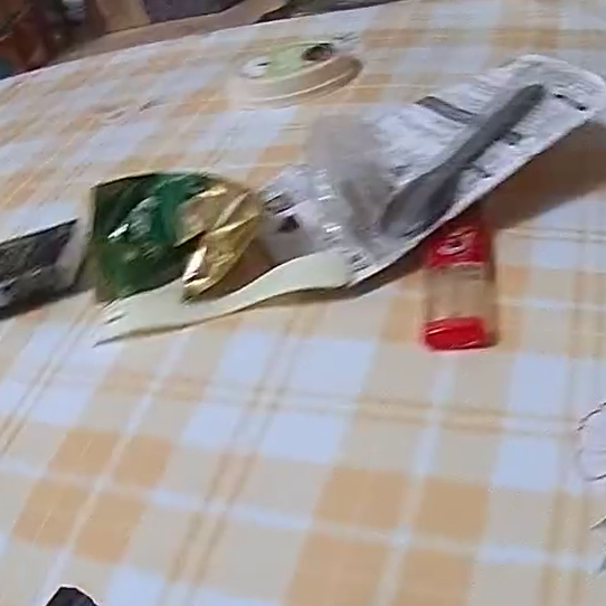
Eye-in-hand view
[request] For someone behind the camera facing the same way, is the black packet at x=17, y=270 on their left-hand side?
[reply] Yes.
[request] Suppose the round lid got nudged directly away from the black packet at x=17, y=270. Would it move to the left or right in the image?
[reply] Right.
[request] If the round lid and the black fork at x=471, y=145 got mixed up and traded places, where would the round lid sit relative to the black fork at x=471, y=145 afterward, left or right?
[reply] Right.
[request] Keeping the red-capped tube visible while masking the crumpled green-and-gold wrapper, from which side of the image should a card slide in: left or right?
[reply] Left.
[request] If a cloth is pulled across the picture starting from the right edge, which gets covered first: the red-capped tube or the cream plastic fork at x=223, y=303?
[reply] The red-capped tube.
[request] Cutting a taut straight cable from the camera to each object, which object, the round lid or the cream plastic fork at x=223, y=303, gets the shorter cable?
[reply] The cream plastic fork.
